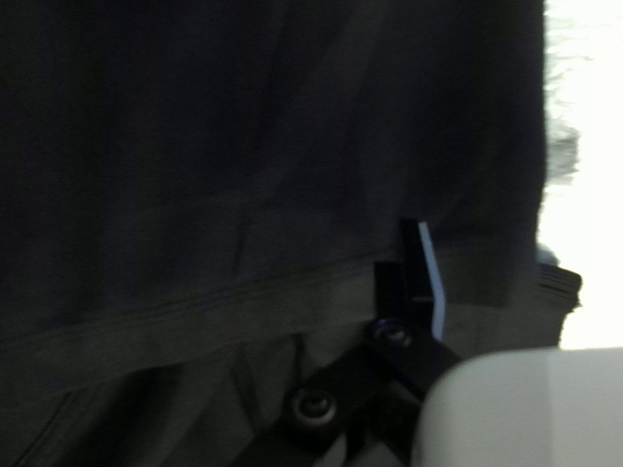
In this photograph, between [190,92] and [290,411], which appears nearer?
[290,411]

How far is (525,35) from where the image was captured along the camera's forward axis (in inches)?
6.00

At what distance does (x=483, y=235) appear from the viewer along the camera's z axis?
0.166m

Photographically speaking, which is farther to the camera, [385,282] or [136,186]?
[136,186]

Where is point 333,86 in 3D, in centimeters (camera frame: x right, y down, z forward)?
(0.7, -4.5, 15.5)

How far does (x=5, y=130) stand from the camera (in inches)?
6.48

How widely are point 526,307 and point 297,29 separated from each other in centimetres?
12.9

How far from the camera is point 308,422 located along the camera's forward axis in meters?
0.088

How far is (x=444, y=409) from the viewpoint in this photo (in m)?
0.069

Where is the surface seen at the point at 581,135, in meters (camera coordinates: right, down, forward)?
(0.099, -0.036, 0.174)

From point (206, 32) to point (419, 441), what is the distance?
0.131 m

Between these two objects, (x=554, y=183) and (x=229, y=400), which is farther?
(x=229, y=400)

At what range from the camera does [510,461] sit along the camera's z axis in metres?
0.061

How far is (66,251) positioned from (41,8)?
7.4 cm

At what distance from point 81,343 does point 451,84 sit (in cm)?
15.1

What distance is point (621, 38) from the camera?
6.33 inches

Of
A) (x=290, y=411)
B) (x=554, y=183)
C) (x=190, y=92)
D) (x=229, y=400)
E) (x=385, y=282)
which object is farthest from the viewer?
(x=229, y=400)

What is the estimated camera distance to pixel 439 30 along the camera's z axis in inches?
6.05

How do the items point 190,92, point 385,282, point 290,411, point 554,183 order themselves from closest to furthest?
point 290,411
point 385,282
point 190,92
point 554,183

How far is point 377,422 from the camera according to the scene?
98 millimetres

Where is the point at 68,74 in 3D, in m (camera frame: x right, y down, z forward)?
(-0.074, -0.048, 0.159)

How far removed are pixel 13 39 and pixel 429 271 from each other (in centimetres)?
14.1

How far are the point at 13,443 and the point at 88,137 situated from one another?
144 millimetres
